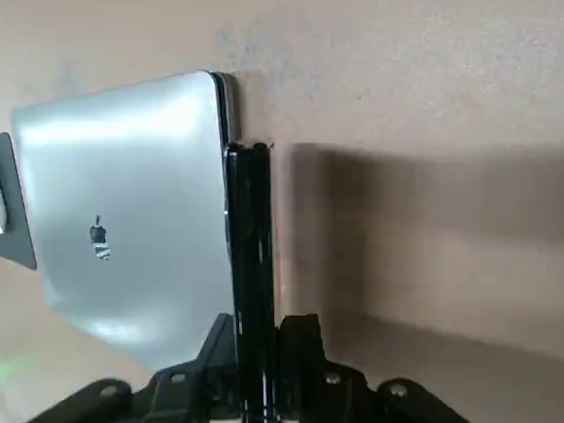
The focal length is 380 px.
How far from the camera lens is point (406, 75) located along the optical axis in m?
0.141

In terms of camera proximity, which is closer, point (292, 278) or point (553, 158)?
point (553, 158)

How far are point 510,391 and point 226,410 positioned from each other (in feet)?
0.349

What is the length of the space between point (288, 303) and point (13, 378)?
0.656 metres

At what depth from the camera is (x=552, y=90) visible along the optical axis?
0.114m

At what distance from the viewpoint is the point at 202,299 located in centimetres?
23.1

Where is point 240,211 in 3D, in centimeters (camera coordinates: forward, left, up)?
(10.2, 1.1, 0.0)

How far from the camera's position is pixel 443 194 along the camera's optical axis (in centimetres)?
14.1

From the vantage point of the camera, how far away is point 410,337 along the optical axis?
0.525 ft

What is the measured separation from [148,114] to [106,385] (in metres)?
0.169

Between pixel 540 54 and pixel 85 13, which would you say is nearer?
pixel 540 54

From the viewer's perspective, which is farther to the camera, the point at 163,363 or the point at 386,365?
the point at 163,363

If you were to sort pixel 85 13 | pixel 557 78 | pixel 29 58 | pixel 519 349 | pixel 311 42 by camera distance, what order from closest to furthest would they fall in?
pixel 557 78
pixel 519 349
pixel 311 42
pixel 85 13
pixel 29 58

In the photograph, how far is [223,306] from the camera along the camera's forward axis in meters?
0.220

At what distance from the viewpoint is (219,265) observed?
214 mm

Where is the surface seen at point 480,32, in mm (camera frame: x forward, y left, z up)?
(124, -67, 60)

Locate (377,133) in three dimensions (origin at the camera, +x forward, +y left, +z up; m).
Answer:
(0.153, -0.039, 0.032)

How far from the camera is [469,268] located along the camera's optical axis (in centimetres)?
14.0

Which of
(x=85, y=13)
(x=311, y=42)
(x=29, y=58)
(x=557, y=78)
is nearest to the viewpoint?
(x=557, y=78)

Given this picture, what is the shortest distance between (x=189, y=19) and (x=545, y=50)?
0.567 feet

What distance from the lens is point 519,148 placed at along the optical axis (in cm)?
12.3

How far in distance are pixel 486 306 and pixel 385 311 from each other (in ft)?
0.138

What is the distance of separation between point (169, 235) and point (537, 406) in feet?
0.666
